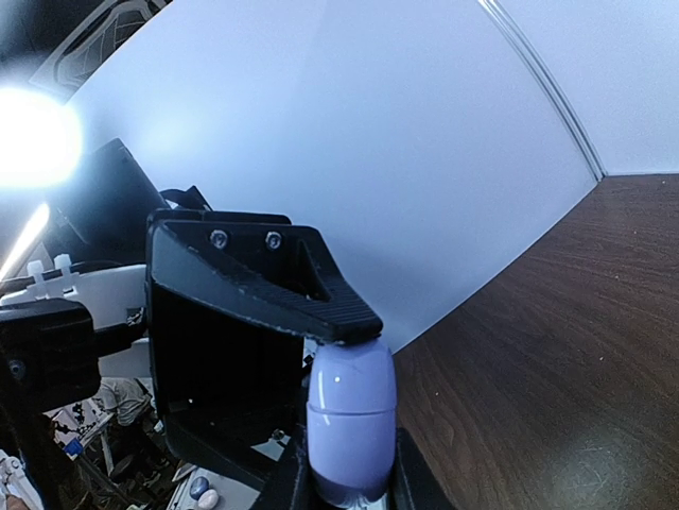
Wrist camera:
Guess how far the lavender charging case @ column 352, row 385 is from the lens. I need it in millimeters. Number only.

70

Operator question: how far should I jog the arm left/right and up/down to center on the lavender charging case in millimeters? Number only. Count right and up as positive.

[0, 34]

